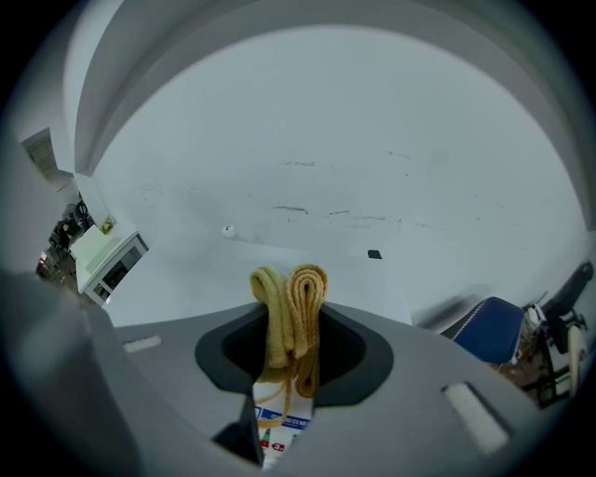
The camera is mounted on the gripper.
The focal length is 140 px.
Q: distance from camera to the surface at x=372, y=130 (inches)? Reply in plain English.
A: From the lens, the surface at x=372, y=130 is about 7.1 in away.
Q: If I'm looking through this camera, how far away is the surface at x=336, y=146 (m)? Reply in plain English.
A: Along the camera's viewing axis, the surface at x=336, y=146 is 0.209 m out.
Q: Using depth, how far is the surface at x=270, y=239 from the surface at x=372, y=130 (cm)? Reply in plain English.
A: A straight line from the surface at x=270, y=239 to the surface at x=372, y=130 would be 32.8 cm long.
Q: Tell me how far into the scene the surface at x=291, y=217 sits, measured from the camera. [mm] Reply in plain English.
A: The camera sees the surface at x=291, y=217 at a depth of 316 mm.
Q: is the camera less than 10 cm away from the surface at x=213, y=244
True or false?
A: False
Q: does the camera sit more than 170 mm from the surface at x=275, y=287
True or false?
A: False
